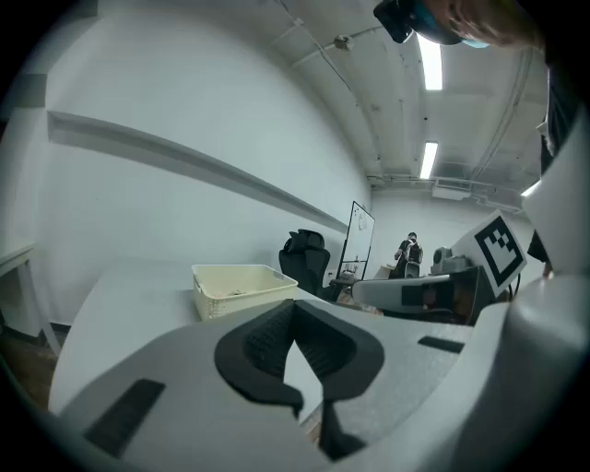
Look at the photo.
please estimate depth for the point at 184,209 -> Depth: 836 millimeters.
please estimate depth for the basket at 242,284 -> Depth: 621 millimeters.
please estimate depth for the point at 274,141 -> Depth: 1148 millimeters.
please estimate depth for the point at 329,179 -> Depth: 1961 millimeters.
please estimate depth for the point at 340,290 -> Depth: 1258 millimeters.
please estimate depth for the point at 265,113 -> Depth: 1008 millimeters.
